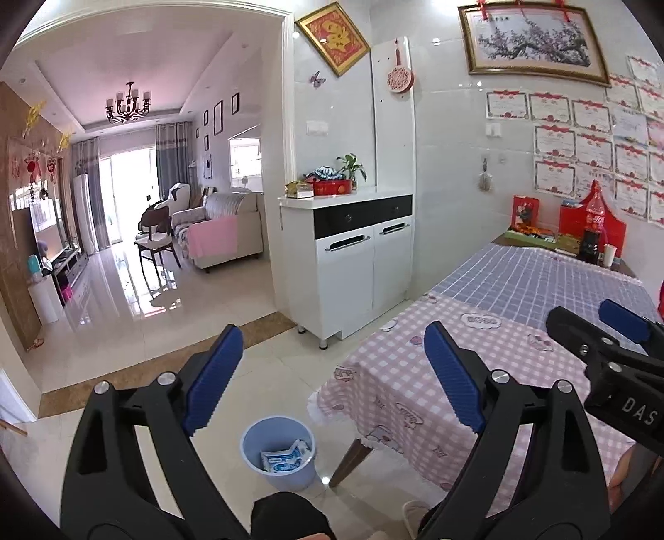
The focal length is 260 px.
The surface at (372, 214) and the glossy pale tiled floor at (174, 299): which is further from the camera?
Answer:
I think the glossy pale tiled floor at (174, 299).
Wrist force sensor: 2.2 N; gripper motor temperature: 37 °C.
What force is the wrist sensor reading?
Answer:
The wrist force sensor reads 2.2 N.
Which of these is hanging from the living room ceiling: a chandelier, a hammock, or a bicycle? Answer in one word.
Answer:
Chandelier
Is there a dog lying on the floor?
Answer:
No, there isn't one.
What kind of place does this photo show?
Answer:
It shows the inside of a home, with a dining area opening onto a living room.
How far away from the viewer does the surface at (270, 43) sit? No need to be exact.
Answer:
Roughly 1.2 meters from the viewpoint.
